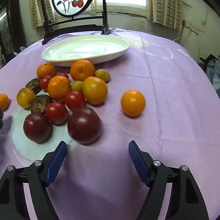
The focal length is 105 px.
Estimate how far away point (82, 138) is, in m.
0.106
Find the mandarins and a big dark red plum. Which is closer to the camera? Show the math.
Mandarins: pixel (59, 88), depth: about 14.1 cm
Big dark red plum: pixel (84, 125), depth: about 10.1 cm
Compare the depths: 10.1 < 14.1
Closer: big dark red plum
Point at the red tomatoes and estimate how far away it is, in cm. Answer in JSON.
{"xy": [56, 113], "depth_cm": 12.5}
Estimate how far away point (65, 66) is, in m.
0.205
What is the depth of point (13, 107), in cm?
17.0
